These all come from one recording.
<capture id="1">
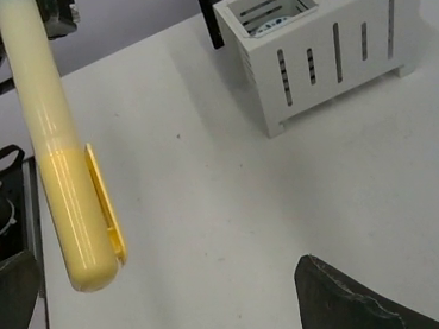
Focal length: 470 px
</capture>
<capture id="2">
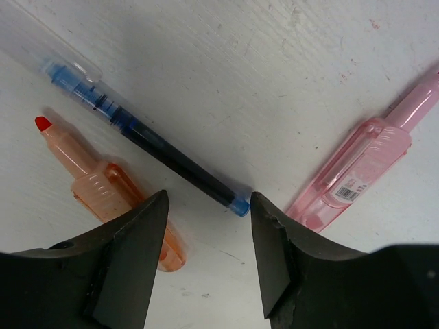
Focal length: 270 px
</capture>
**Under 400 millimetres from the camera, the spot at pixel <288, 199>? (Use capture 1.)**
No

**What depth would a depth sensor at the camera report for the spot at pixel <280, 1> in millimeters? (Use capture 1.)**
Approx. 560 millimetres

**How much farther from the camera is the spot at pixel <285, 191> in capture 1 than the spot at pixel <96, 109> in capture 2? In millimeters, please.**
403 millimetres

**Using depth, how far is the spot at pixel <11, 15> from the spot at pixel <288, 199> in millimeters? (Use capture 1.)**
Approx. 395 millimetres

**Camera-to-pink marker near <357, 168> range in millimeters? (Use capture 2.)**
Approx. 130 millimetres

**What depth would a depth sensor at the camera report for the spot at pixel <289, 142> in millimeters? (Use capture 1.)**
Approx. 563 millimetres

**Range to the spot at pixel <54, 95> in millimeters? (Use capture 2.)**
Approx. 113 millimetres

